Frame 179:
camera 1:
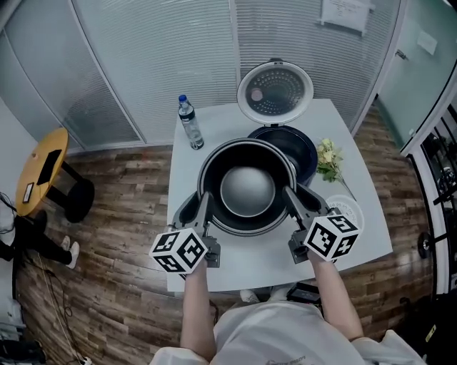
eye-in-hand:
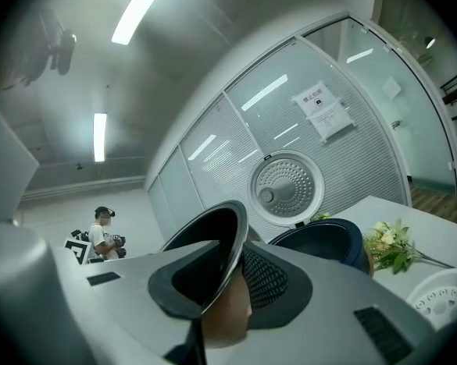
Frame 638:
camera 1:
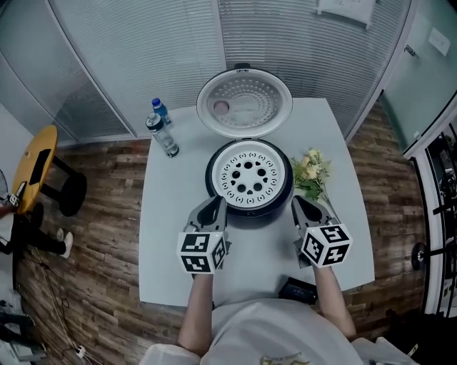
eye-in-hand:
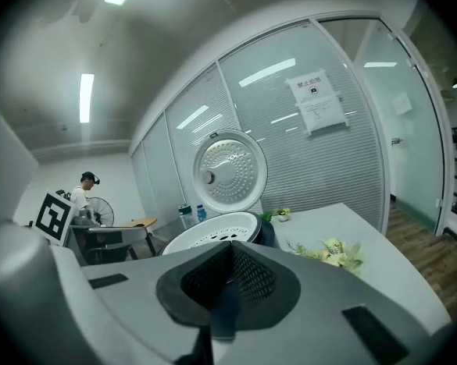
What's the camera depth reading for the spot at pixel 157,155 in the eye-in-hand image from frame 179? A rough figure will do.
Estimated at 2.3 meters.
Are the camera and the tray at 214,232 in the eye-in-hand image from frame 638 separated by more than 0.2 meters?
Yes.
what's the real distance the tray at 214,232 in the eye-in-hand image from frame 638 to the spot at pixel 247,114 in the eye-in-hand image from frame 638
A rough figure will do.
Approximately 1.0 meters.
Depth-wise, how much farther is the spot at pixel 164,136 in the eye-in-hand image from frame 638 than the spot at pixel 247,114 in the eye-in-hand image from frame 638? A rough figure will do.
My estimate is 0.7 meters.
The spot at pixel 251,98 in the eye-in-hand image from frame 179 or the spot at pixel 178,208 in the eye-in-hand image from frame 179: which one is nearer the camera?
The spot at pixel 251,98 in the eye-in-hand image from frame 179.
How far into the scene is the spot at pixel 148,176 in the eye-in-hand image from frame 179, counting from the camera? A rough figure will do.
It's about 2.7 meters away.
